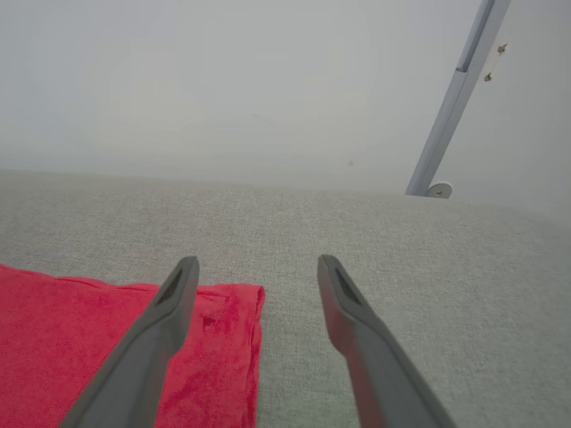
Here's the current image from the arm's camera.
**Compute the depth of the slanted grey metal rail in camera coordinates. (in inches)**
18.1 inches

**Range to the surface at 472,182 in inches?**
21.9 inches

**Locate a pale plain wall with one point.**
169,89

